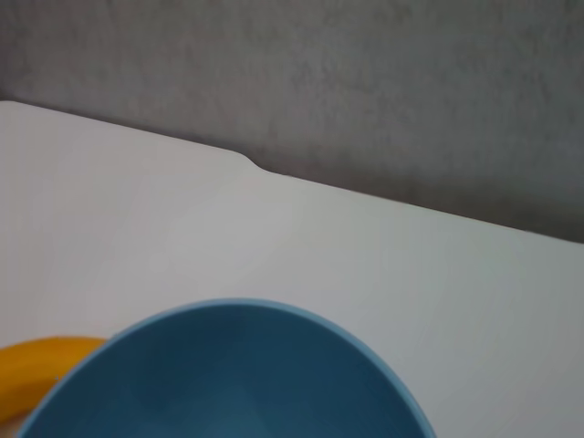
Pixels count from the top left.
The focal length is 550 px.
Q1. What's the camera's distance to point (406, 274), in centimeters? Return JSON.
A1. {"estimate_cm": 46}

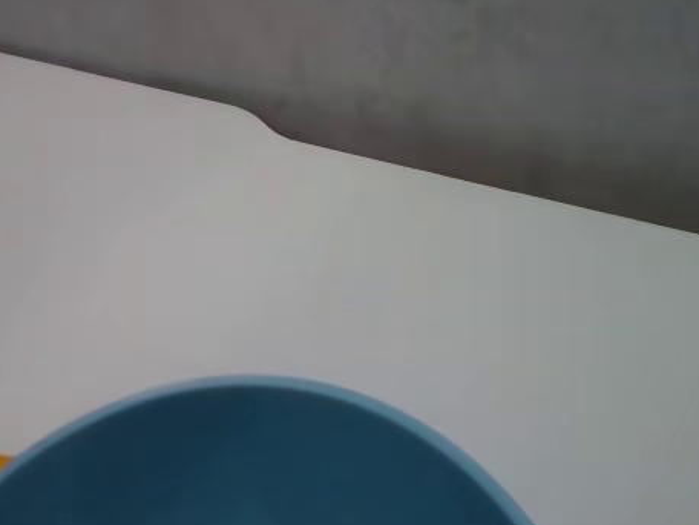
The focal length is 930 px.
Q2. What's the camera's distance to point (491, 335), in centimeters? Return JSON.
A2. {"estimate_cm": 44}

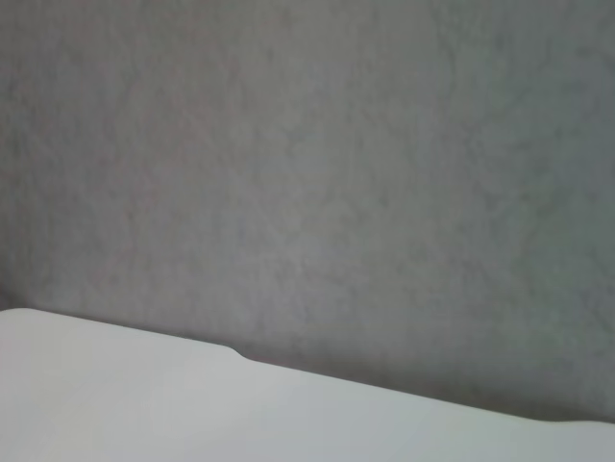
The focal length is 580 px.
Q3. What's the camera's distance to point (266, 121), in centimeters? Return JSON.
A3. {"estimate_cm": 64}

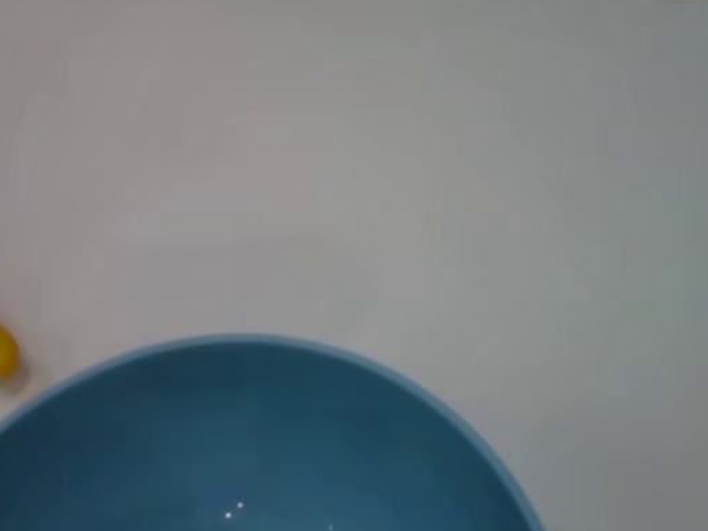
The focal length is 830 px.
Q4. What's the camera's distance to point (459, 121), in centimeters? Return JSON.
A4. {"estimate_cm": 38}

